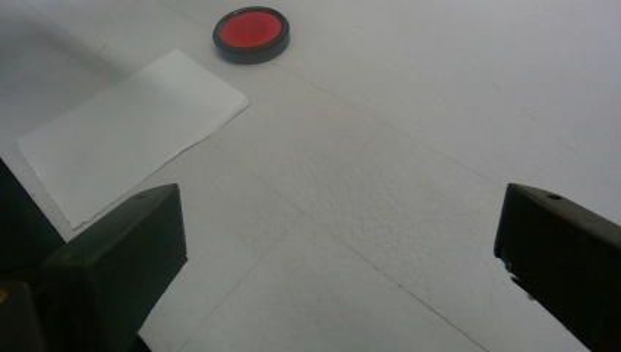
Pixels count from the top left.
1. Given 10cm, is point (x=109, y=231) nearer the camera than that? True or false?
True
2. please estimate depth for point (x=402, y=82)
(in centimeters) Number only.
25.5
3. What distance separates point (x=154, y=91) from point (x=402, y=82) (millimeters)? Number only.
204
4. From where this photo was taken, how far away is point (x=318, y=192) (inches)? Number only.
8.1
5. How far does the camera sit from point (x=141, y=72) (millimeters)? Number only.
278
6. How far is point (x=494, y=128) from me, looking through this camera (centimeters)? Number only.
22.5
